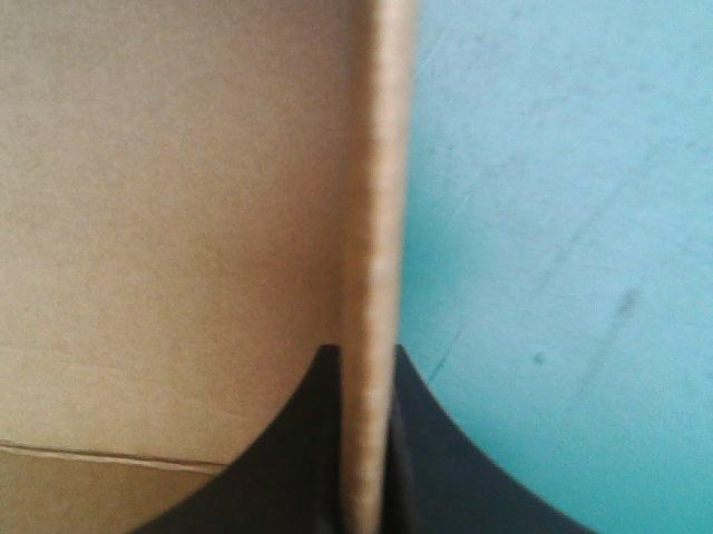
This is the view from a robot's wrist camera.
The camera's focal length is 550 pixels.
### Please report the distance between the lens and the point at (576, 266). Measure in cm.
19.8 centimeters.

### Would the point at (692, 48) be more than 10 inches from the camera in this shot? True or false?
False.

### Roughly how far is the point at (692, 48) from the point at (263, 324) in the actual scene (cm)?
16.8 centimeters.

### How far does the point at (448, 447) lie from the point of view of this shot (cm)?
8.0 centimeters.

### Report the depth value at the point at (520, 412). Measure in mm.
211 millimeters.

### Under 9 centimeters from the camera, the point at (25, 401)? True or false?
False.

